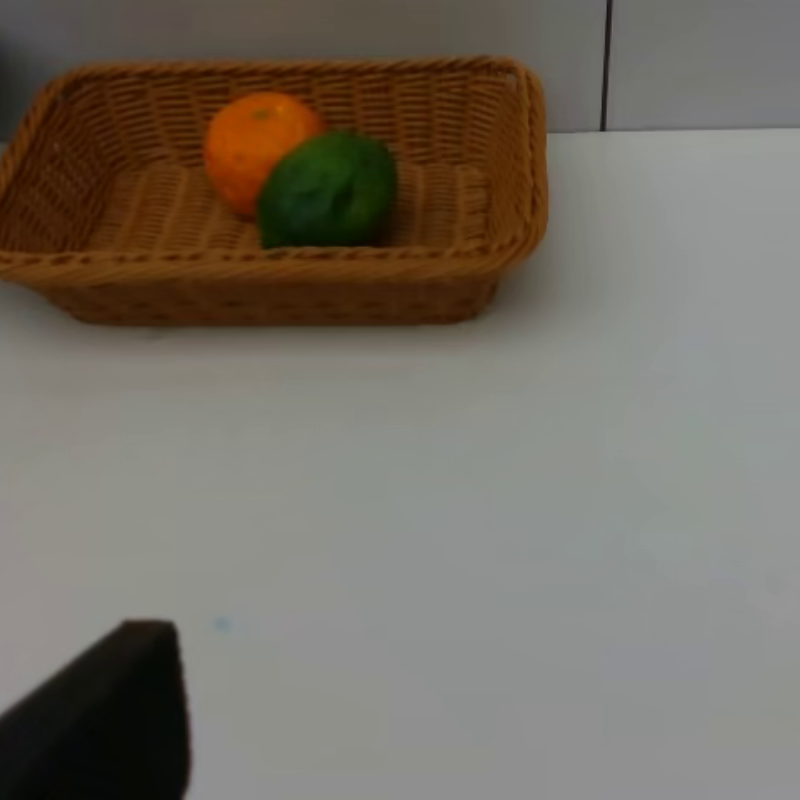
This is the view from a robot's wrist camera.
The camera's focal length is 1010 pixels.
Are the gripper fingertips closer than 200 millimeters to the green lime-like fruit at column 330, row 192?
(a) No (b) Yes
(a) No

